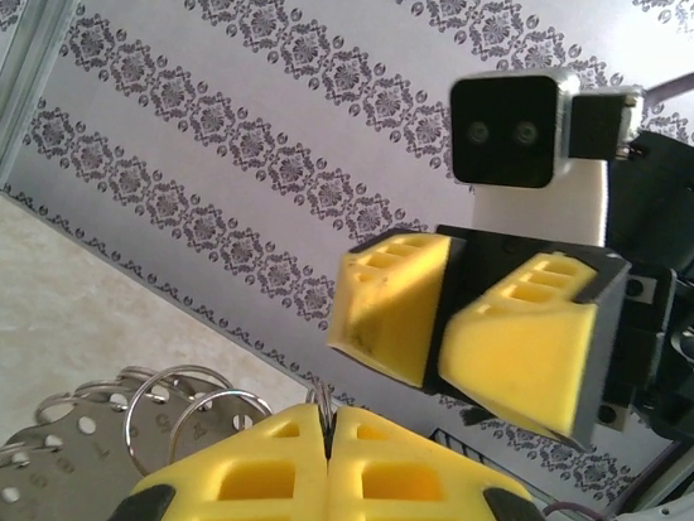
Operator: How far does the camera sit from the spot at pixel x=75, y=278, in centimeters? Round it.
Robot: 53cm
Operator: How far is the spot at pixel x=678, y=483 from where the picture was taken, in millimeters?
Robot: 678mm
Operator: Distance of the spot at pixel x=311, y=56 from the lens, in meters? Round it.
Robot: 0.60m
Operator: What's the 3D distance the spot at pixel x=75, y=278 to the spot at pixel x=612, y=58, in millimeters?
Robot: 658mm
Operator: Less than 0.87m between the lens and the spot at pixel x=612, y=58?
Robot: yes
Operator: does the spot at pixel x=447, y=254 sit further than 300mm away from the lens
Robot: no
